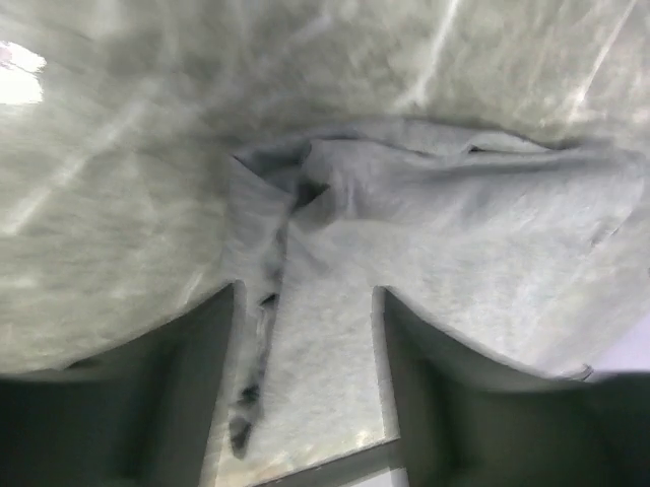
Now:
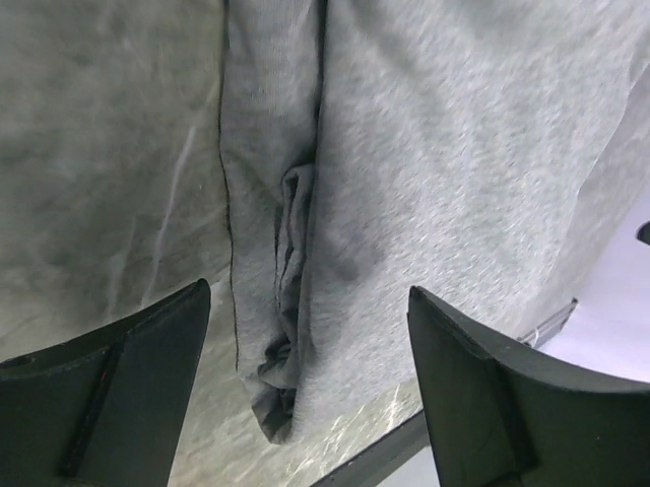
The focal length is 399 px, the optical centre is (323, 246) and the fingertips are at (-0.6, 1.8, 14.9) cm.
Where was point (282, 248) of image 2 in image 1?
[257, 338]
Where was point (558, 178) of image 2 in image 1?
[506, 310]
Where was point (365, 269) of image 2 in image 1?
[306, 371]
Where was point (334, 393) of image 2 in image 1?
[278, 439]
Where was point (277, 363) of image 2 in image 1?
[248, 403]
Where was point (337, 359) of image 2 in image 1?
[281, 420]
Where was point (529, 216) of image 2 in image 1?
[476, 335]
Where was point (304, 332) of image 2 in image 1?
[260, 398]
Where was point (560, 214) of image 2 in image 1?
[511, 333]
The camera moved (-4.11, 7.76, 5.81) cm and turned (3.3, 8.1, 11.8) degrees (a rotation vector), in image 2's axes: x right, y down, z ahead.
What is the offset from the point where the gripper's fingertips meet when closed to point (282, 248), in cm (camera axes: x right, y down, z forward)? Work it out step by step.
Same point in image 1: (257, 338)
Lens distortion: small
Corrected for the turn = (257, 338) rotated by (-3.3, -8.1, -11.8) degrees = (220, 384)
Parallax in y = 384 - 248 = 136 px
Pixels from centre = 384 - 246 = 138 px
Depth = (focal length * move down - pixels from centre * move ahead) / parallax = (399 * 7.76 - 138 * 5.81) / 136 = (3096.24 - 801.78) / 136 = 2294.46 / 136 = 16.9 cm
Right of the camera = (x - centre x) * depth / focal length = (282 - 323) * 16.9 / 399 = -1.7 cm
Down from the camera = (y - centre y) * depth / focal length = (248 - 246) * 16.9 / 399 = 0.1 cm
From the fingertips = (right, down, depth) - fingertips = (-1.7, 0.1, 16.9) - (-0.6, 1.8, 14.9) = (-1.1, -1.7, 2.0) cm
Between the fingers? no
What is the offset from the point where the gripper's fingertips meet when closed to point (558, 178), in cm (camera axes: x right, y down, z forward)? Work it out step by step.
Same point in image 1: (506, 310)
Lens distortion: small
Corrected for the turn = (506, 310) rotated by (-3.3, -8.1, -11.8) degrees = (454, 298)
Parallax in y = 298 - 178 = 120 px
Pixels from centre = 298 - 246 = 52 px
Depth = (focal length * move down - pixels from centre * move ahead) / parallax = (399 * 7.76 - 52 * 5.81) / 120 = (3096.24 - 302.12) / 120 = 2794.12 / 120 = 23.3 cm
Right of the camera: about 13.9 cm
Down from the camera: about -4.0 cm
From the fingertips = (right, down, depth) - fingertips = (13.9, -4.0, 23.3) - (-0.6, 1.8, 14.9) = (14.5, -5.8, 8.4) cm
Between the fingers? no
